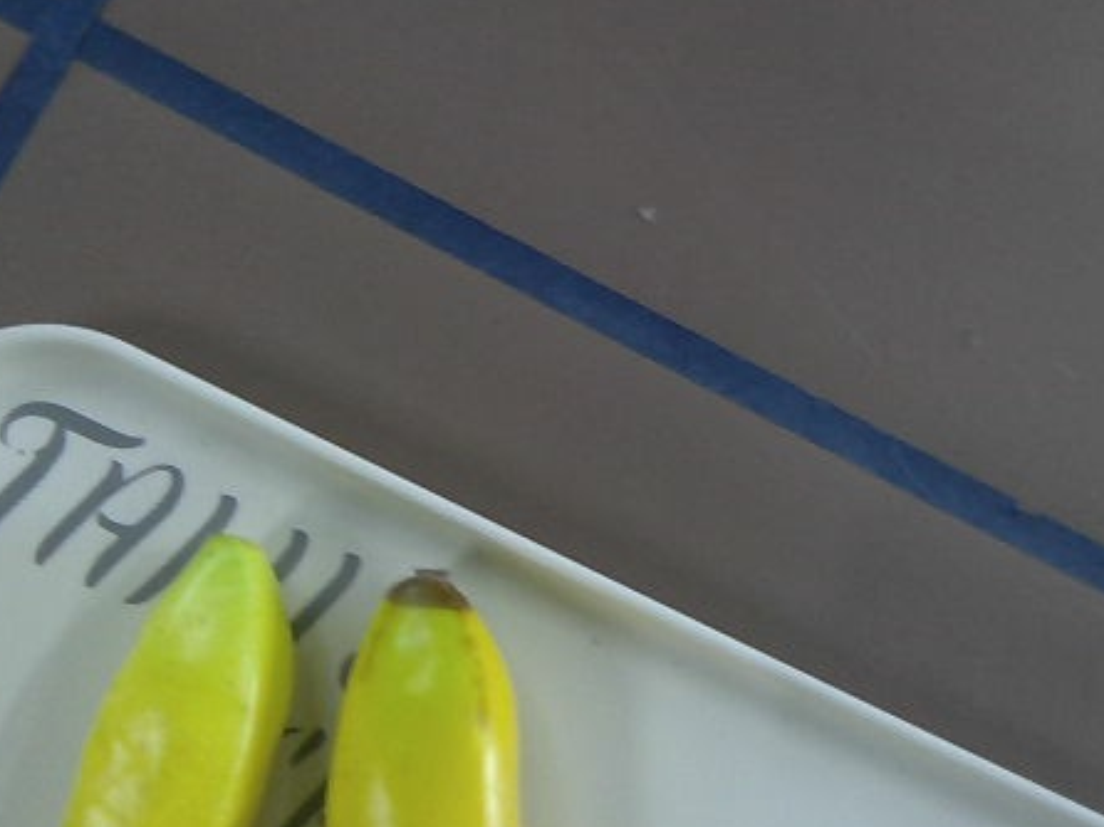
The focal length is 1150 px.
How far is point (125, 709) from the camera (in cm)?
21.0
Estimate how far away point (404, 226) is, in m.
0.248
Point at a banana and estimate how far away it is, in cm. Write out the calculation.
Position in the image: (424, 788)
Opposite edges: (335, 753), (516, 753)
Size in the image = 516 - 335 = 181 px
Real size ≈ 3.3 cm
Distance from the camera = focal length * real size / size in the image = 1150 * 3.3 / 181 = 21.0 cm
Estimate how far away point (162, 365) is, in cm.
23.2
